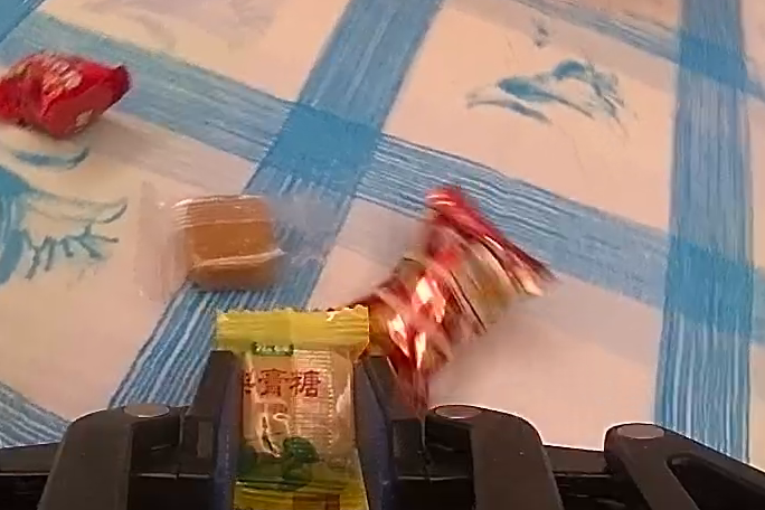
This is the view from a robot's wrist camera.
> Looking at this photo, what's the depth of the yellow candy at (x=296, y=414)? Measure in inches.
roughly 5.2 in
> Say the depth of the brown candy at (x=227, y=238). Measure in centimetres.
roughly 19.1 cm
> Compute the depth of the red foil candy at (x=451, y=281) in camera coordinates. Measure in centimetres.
roughly 18.4 cm
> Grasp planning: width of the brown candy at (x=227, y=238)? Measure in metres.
roughly 0.023 m
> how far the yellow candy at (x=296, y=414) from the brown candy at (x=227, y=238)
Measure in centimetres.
roughly 6.6 cm
